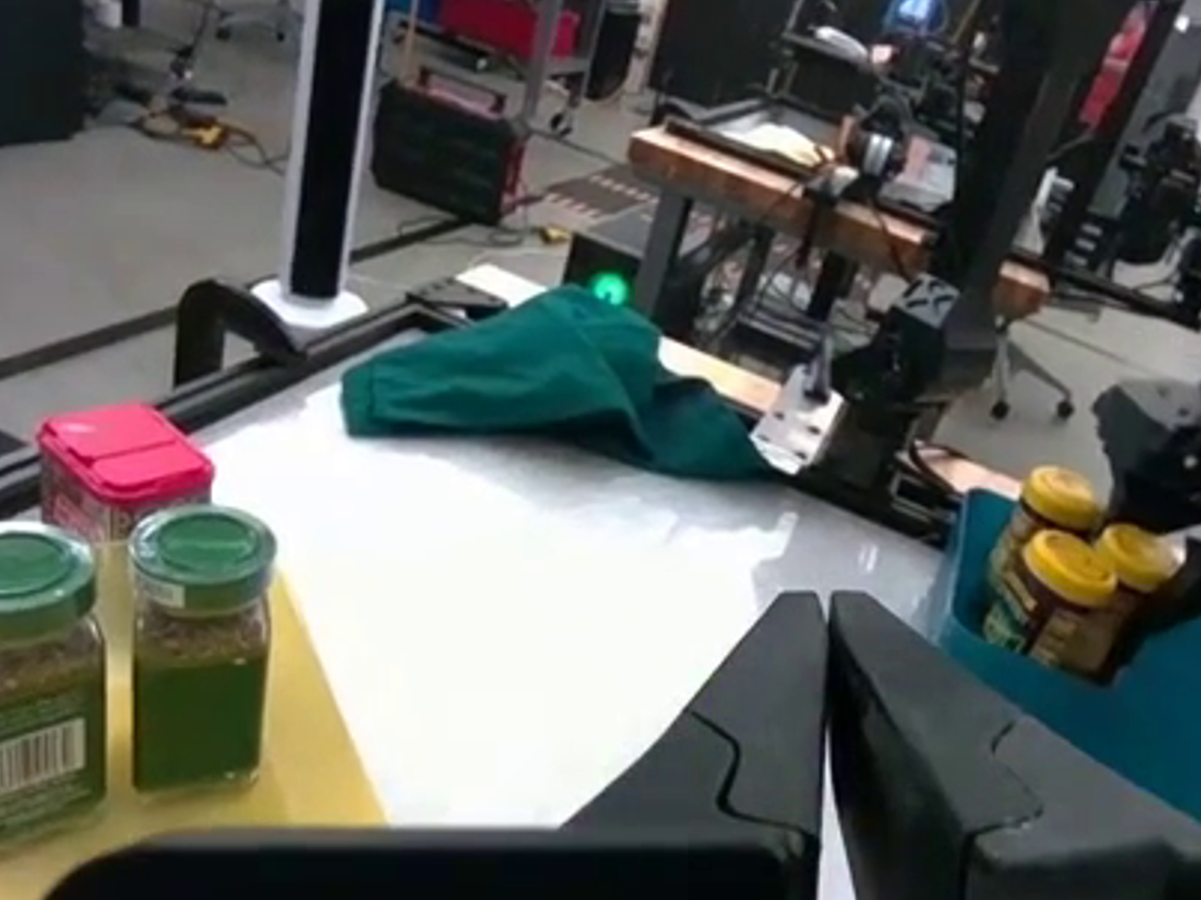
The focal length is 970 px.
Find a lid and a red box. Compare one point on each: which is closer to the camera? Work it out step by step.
Lid: at (4, 579), depth ≈ 28.9 cm
Red box: at (123, 469), depth ≈ 38.9 cm
Comparison: 28.9 < 38.9
Closer to the camera: lid
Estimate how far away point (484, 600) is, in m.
0.523
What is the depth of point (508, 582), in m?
0.542
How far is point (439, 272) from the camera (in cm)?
314.8
